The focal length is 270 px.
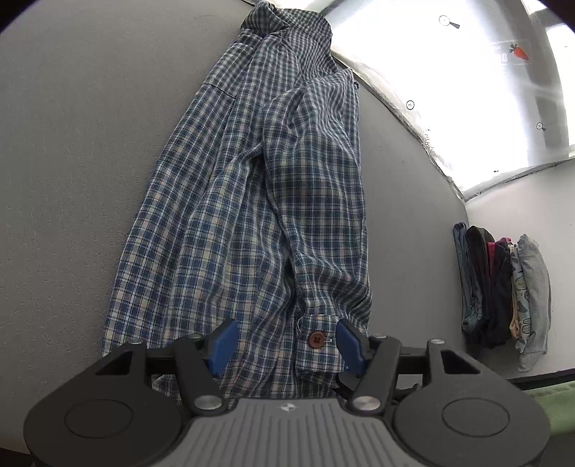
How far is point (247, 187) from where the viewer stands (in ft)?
0.74

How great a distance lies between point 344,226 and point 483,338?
2.125ft

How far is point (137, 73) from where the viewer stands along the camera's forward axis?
0.19 meters

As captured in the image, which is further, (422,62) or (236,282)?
(422,62)

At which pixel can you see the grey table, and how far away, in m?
[72, 144], 0.149 m

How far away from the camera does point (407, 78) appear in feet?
1.69

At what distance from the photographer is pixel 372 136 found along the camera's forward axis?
47.2cm

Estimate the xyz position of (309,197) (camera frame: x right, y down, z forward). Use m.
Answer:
(0.021, -0.058, 0.236)

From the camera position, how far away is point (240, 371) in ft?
0.62

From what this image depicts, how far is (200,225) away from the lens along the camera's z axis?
0.19 meters

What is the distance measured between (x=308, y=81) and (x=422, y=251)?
389 mm

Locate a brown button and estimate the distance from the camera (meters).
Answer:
(316, 340), 0.215 meters

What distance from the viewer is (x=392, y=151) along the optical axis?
20.48 inches

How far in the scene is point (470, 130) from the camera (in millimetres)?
610

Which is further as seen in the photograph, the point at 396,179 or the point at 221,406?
the point at 396,179

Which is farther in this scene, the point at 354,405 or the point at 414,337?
the point at 414,337

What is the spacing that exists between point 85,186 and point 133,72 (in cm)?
14.3

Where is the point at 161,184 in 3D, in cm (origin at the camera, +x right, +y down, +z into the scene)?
(-9.9, -6.1, 19.0)

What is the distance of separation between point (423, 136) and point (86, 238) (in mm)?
860
